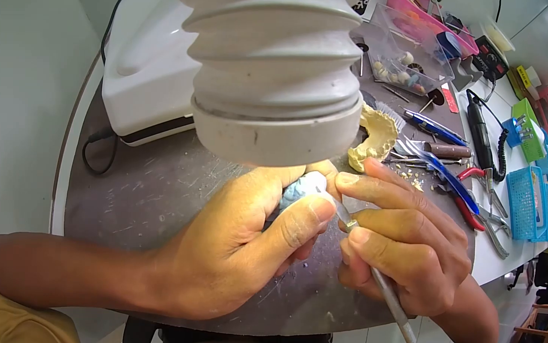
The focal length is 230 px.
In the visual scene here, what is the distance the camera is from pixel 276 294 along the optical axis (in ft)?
0.545

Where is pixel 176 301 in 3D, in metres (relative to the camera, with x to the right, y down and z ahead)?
(-0.051, 0.067, 0.098)

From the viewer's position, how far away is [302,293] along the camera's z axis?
0.557 ft

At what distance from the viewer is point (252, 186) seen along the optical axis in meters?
0.115

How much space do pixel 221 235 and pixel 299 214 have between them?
4.0cm

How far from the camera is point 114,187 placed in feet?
0.549

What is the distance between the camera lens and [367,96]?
0.231 metres

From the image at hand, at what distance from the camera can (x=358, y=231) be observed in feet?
0.369

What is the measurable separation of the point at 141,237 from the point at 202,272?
96mm

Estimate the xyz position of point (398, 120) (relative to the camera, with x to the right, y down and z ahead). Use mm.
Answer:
(131, -56, 213)

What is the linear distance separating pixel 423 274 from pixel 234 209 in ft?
0.304

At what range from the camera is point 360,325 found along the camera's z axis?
0.167 meters

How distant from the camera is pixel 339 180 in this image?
0.128 meters

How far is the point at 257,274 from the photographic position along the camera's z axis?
100 mm

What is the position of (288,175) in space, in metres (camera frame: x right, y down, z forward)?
(0.008, 0.002, 0.123)
